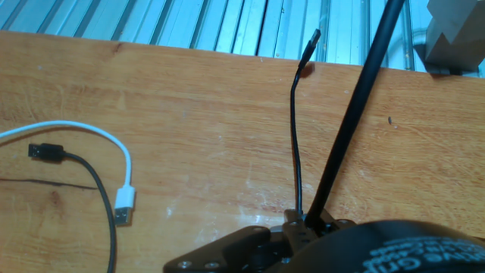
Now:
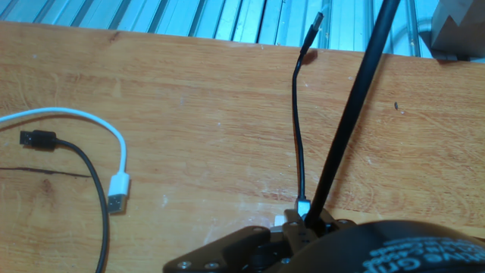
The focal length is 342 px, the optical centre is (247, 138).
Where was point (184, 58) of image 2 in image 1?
[186, 71]
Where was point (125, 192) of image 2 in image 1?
[131, 205]
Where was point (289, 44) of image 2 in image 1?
[288, 56]
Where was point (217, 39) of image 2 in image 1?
[218, 51]
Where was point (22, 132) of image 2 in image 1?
[30, 145]
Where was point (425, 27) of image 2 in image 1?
[420, 40]
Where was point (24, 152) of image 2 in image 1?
[33, 164]
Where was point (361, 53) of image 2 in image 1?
[357, 66]
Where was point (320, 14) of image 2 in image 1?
[318, 30]
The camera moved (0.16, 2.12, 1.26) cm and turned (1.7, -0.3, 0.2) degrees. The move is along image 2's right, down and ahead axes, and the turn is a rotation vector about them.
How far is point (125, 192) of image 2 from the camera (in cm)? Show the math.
Match in image 1: (131, 205)
Lens distortion: small
Corrected for the turn = (131, 205) rotated by (-1.7, 0.3, -0.2) degrees = (133, 216)
Shift in y = 216 - 192 = 24 px
Pixels from centre = 216 - 138 = 78 px
Depth = (focal length * move down - pixels from centre * move ahead) / shift = (342 * 2.12 - 78 * 1.26) / 24 = (725.04 - 98.28) / 24 = 626.76 / 24 = 26.1 cm
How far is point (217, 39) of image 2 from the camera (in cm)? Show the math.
Match in image 1: (218, 51)
Lens distortion: small
Corrected for the turn = (218, 51) rotated by (-1.7, 0.3, -0.2) degrees = (220, 62)
Shift in y = 62 - 39 = 23 px
Pixels from centre = 62 - 138 = -76 px
Depth = (focal length * move down - pixels from centre * move ahead) / shift = (342 * 2.12 - (-76) * 1.26) / 23 = (725.04 - (-95.76)) / 23 = 820.8 / 23 = 35.7 cm
